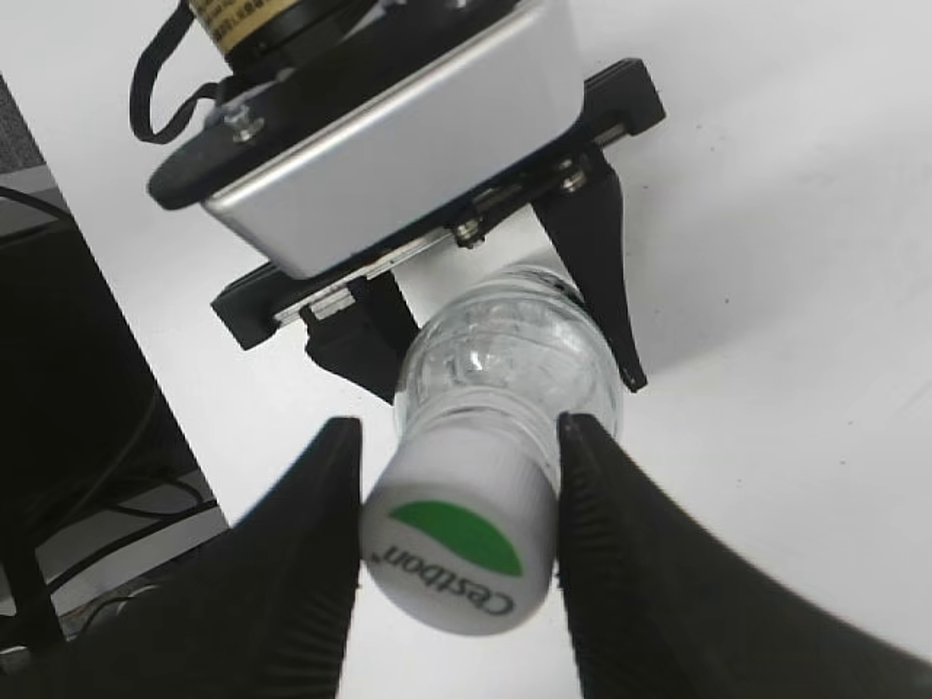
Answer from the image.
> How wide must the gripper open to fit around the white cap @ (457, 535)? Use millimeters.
Something like 30 millimeters.
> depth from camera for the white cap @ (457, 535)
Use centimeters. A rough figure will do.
11 centimeters.
